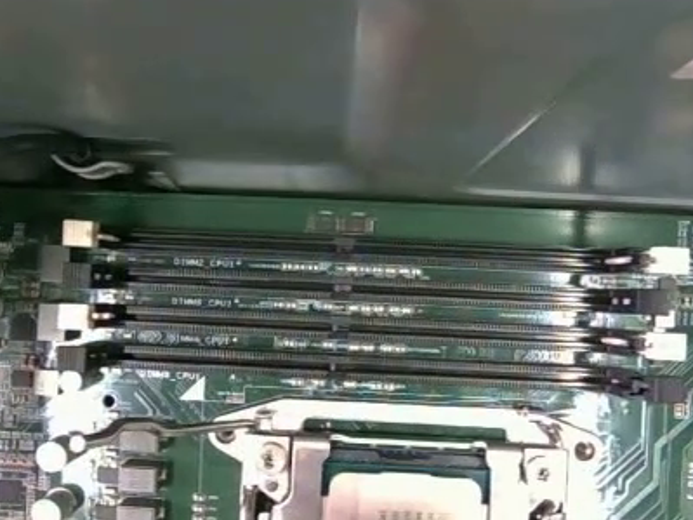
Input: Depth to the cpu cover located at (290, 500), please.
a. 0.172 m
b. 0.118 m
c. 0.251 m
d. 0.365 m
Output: a
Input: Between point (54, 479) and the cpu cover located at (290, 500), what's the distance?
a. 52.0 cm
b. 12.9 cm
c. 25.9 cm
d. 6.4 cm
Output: d
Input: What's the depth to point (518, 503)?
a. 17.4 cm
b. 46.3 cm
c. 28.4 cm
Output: a
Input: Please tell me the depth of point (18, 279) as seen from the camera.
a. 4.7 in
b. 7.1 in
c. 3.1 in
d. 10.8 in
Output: b
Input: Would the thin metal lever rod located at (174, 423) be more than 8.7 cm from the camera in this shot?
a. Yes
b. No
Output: a
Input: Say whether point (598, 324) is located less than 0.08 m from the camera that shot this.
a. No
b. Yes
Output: a
